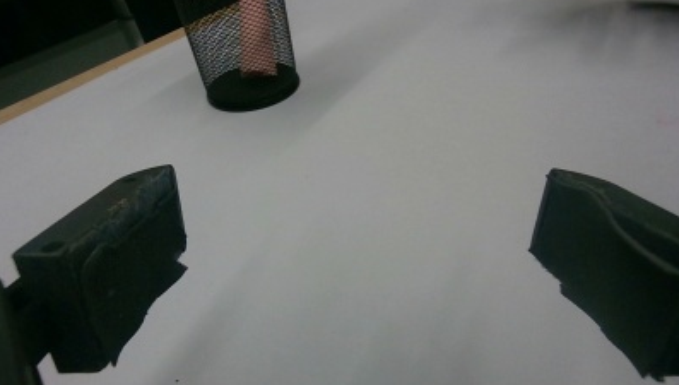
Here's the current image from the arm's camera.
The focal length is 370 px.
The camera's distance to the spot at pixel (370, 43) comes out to 39.1 centimeters.
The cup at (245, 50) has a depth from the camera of 28.5 centimeters.
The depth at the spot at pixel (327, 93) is 31.5 centimeters.
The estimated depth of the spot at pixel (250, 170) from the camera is 24.5 centimeters.
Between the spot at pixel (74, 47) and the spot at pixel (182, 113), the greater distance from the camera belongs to the spot at pixel (74, 47).
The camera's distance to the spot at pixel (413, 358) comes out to 14.1 centimeters.
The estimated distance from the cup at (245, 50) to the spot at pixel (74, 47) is 162.5 centimeters.
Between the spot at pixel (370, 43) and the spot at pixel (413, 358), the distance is 33.2 centimeters.
